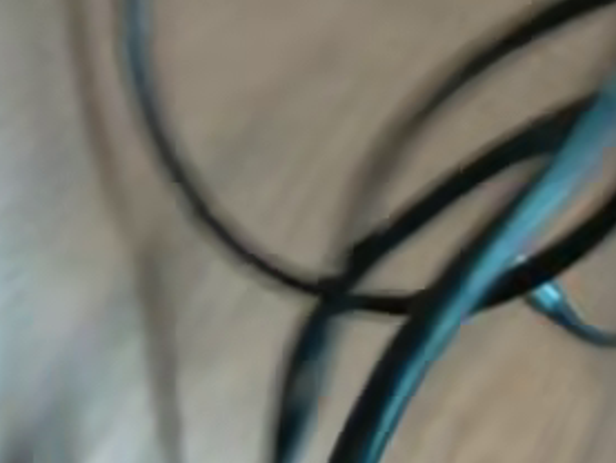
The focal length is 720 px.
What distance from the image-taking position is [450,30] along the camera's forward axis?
0.273 meters

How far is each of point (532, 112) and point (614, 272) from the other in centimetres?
8.4

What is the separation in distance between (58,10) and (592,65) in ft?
0.789

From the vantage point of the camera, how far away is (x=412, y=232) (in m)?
0.245

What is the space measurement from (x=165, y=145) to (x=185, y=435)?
76 mm

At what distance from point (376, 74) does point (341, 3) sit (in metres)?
0.025

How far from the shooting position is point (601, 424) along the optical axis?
0.980 ft

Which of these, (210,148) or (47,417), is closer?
(47,417)

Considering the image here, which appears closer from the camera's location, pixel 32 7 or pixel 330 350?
pixel 32 7

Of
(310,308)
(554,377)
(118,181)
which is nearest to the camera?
(118,181)

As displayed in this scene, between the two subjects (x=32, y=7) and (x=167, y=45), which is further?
(x=167, y=45)

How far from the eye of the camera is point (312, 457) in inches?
8.16

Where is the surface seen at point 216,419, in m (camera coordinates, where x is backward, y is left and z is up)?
(-0.191, 0.024, -0.051)

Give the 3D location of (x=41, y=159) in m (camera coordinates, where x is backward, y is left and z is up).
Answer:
(-0.175, 0.063, 0.017)

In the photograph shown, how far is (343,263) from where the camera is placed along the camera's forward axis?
0.739ft

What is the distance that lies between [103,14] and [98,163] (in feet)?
0.128

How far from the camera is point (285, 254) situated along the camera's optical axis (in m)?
0.213

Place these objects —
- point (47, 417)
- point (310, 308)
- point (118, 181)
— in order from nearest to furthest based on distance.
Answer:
point (47, 417) < point (118, 181) < point (310, 308)

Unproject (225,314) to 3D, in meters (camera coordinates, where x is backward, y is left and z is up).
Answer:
(-0.198, 0.022, -0.023)

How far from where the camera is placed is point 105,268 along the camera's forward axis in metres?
0.180

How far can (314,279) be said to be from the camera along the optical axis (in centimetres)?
21.8

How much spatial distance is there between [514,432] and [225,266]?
0.445 feet

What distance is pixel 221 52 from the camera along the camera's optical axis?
21.0cm
